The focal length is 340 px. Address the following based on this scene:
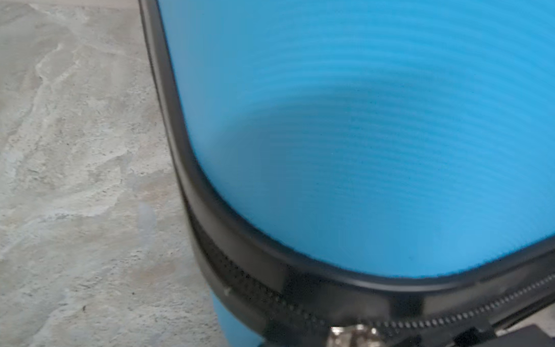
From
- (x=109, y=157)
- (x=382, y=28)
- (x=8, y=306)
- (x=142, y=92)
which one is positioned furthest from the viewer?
(x=142, y=92)

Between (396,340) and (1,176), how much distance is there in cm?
25.6

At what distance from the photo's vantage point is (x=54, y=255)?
8.08 inches

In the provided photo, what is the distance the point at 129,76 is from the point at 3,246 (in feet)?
0.561

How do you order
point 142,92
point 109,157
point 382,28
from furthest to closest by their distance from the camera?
point 142,92 > point 109,157 > point 382,28

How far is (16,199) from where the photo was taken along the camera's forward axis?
23.2 centimetres

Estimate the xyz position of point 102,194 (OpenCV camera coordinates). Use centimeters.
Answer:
(-10.4, 1.2, 23.5)

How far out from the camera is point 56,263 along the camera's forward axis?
20.2 centimetres

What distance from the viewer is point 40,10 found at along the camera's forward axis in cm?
41.5

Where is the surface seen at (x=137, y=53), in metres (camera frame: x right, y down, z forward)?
(-0.132, -0.110, 0.362)

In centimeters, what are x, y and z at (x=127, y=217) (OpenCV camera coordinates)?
(-8.5, 2.4, 22.3)

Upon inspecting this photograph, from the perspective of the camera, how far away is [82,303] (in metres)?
0.187

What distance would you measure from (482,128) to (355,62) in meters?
0.022

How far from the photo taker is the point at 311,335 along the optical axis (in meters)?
0.082

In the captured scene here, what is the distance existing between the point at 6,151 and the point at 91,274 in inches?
4.69

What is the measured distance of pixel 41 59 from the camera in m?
0.345

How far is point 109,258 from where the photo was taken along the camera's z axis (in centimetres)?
20.4

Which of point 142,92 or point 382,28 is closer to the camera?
point 382,28

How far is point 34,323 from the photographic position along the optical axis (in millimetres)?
181

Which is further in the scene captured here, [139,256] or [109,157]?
[109,157]

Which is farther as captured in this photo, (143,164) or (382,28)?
(143,164)

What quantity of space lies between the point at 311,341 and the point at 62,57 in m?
0.360

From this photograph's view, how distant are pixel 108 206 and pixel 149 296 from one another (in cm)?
6.7
